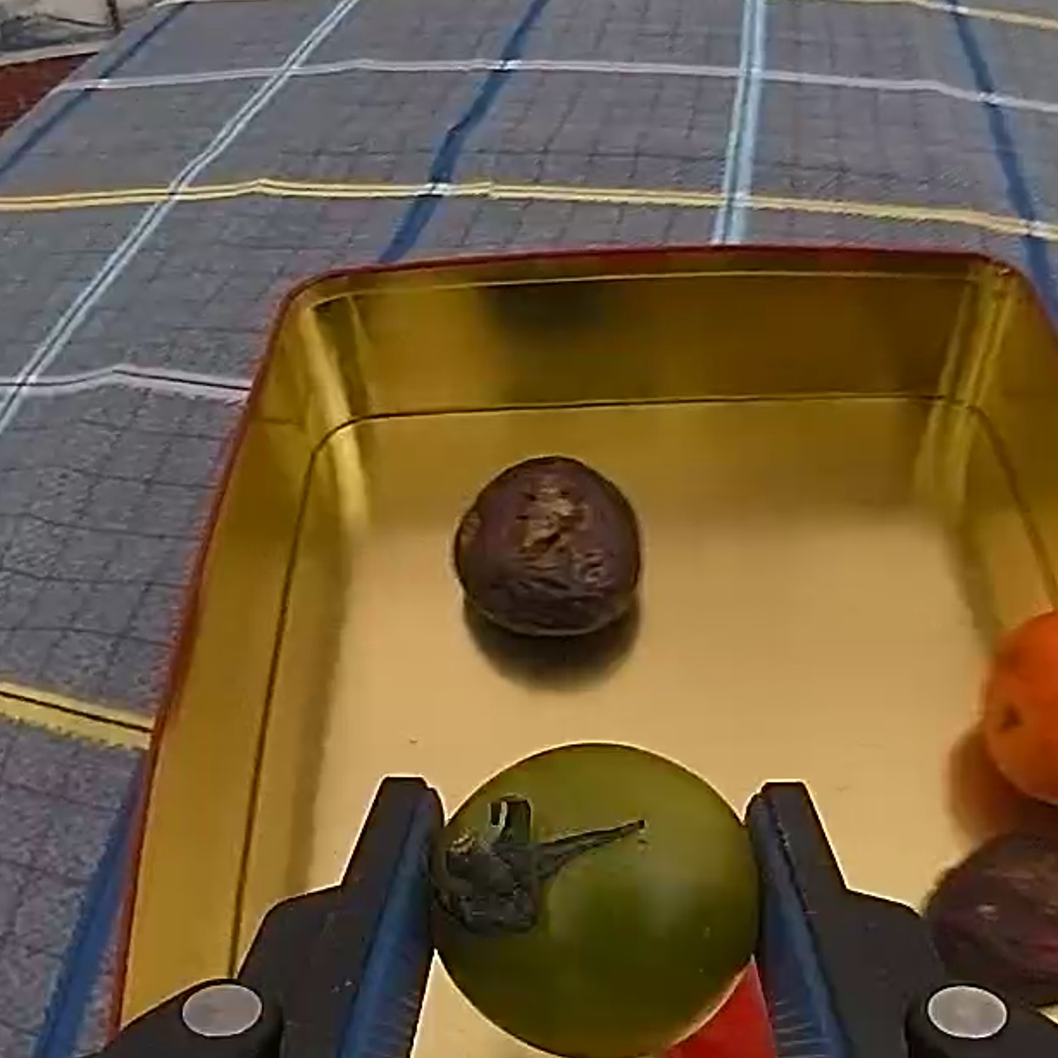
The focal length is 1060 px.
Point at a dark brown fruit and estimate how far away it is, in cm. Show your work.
Location: (545, 548)
Endpoints: (452, 552), (641, 552)
Apparent size = 641 - 452 = 189 px
Actual size: about 4.0 cm
Distance = focal length * actual size / apparent size = 1060 * 4.0 / 189 = 22.4 cm
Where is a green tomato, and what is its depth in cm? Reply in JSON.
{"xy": [597, 927], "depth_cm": 10.0}
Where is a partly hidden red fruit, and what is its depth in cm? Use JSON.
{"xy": [722, 1048], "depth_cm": 15.1}
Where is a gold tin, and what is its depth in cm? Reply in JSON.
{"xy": [946, 333], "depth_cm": 25.1}
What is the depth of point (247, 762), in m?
0.20
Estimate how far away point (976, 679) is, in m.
0.22
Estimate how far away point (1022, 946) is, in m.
0.15
